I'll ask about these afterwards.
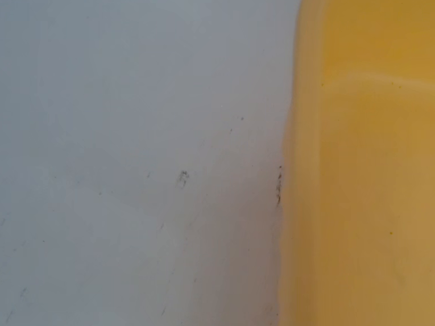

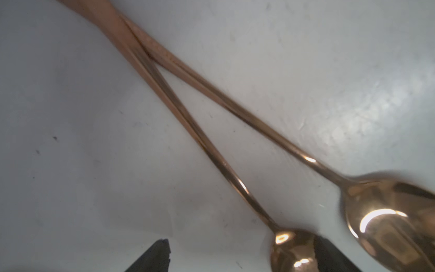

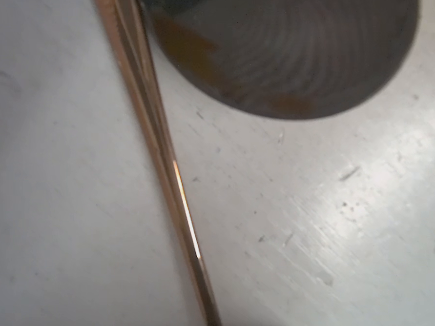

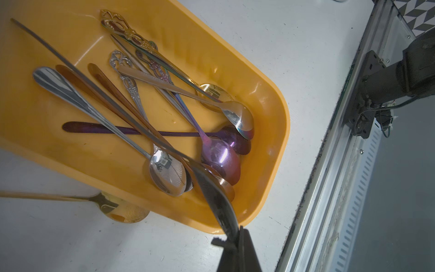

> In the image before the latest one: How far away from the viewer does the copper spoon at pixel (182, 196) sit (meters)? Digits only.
0.09
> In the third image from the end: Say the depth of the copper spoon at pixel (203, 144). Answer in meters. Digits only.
0.08
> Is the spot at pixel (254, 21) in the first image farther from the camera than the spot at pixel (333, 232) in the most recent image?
nope
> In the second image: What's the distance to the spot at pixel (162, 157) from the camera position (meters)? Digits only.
0.09
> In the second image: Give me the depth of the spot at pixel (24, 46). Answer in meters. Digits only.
0.09
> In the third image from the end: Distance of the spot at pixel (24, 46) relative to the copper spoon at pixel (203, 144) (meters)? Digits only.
0.09
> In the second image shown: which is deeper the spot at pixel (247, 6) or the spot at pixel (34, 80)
spot at pixel (34, 80)
